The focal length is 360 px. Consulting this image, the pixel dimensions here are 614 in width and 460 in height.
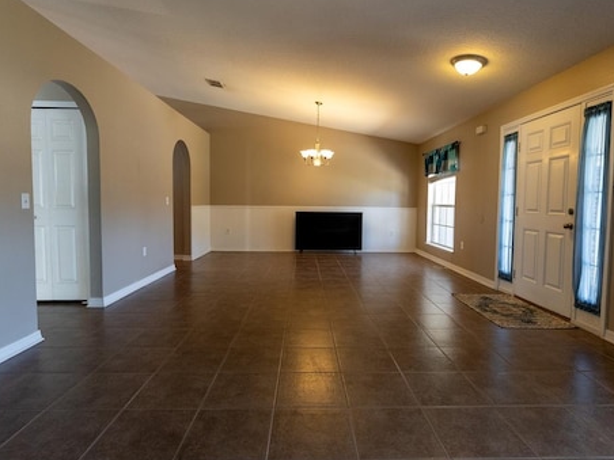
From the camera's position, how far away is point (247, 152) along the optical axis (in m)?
7.67

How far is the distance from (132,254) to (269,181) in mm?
3901

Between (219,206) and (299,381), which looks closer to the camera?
(299,381)

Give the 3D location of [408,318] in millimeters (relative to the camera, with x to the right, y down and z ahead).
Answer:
(970, 838, 3414)

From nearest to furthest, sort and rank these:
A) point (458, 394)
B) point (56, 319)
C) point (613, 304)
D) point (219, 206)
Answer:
1. point (458, 394)
2. point (613, 304)
3. point (56, 319)
4. point (219, 206)

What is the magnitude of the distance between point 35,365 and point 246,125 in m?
5.92

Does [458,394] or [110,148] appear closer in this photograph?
[458,394]

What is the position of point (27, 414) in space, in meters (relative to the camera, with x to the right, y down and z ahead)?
(-1.44, 0.95, 1.90)

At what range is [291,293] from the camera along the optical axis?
14.1ft

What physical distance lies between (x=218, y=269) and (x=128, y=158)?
2.37 metres

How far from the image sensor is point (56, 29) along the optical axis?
2979mm

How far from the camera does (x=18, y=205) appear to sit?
2664 mm

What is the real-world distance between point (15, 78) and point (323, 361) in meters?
2.99

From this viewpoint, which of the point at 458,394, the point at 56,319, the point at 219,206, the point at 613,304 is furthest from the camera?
the point at 219,206

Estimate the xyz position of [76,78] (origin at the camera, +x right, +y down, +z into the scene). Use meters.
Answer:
(-2.08, -1.38, 3.23)

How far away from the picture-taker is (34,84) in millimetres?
2760

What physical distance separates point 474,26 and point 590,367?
8.44ft

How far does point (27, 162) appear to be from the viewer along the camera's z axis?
2752mm

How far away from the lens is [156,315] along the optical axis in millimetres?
3499

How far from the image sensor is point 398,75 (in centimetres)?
380

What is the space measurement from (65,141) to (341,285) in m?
3.50

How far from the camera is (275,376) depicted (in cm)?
229

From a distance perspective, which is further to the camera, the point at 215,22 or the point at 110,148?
the point at 110,148
